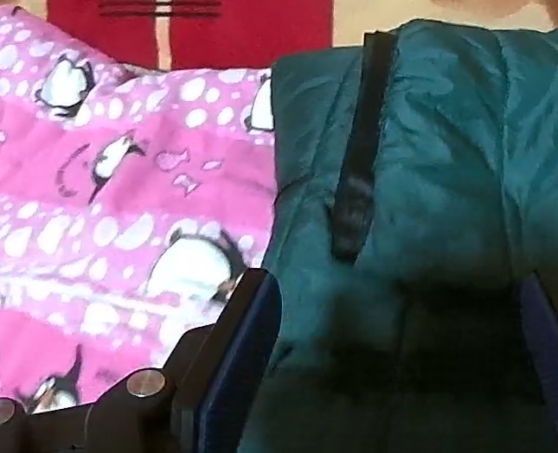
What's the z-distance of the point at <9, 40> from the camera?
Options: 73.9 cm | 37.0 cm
37.0 cm
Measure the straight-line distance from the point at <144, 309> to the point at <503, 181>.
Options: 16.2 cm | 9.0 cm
16.2 cm
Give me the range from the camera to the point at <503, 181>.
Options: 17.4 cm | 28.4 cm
17.4 cm
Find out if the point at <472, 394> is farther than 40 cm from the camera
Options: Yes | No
No
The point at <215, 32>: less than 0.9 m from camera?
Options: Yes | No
Yes
